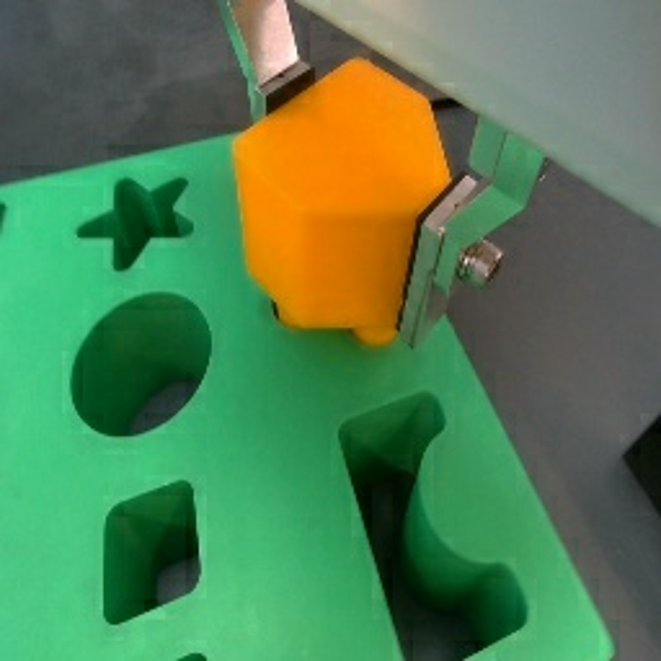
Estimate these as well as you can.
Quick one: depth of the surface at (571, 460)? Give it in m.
Around 0.187 m

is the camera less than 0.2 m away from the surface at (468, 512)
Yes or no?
Yes

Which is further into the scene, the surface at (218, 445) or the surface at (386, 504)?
The surface at (386, 504)

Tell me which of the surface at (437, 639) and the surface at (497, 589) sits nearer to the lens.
The surface at (497, 589)

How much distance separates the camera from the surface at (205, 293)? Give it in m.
Around 0.171 m

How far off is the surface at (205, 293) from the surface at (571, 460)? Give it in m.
Around 0.176 m

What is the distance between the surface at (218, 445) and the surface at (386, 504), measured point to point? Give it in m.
Around 0.077 m

